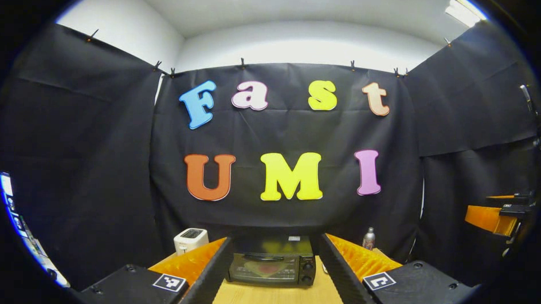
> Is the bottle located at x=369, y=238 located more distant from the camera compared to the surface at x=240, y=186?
No
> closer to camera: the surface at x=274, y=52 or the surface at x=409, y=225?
The surface at x=409, y=225
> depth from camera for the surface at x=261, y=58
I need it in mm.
1154 millimetres
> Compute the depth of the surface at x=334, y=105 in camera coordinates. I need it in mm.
1041 millimetres
